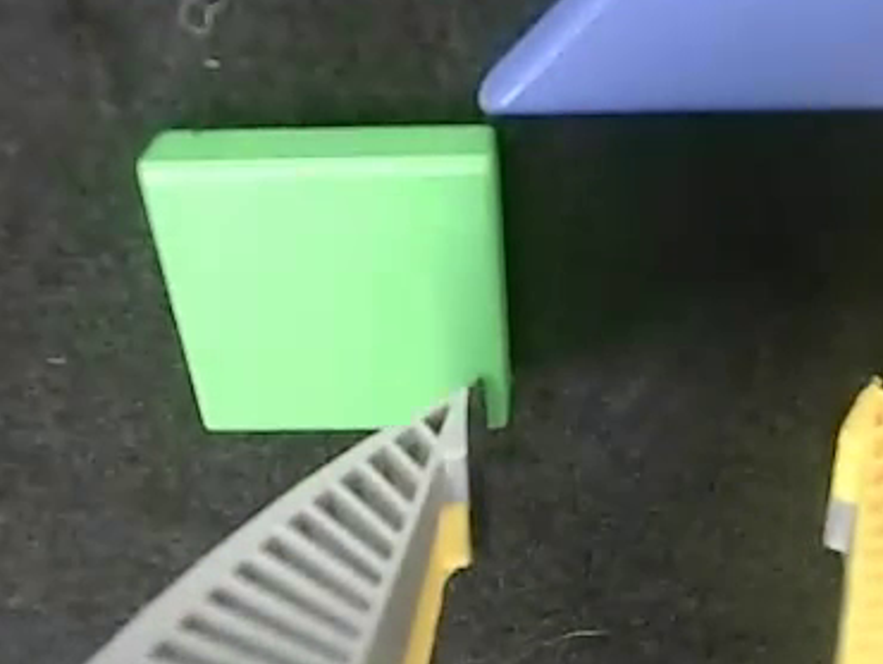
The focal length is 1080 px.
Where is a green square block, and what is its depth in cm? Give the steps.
Pixel: (332, 259)
Edges: (169, 283), (502, 273)
Size in pixels = √((502 - 169)² + (283 - 273)²) = 333 px
Actual size ≈ 3.5 cm
Distance = focal length × actual size / size in pixels = 1080 × 3.5 / 333 = 11.4 cm
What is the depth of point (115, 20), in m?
0.11
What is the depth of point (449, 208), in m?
0.11
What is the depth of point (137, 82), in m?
0.11
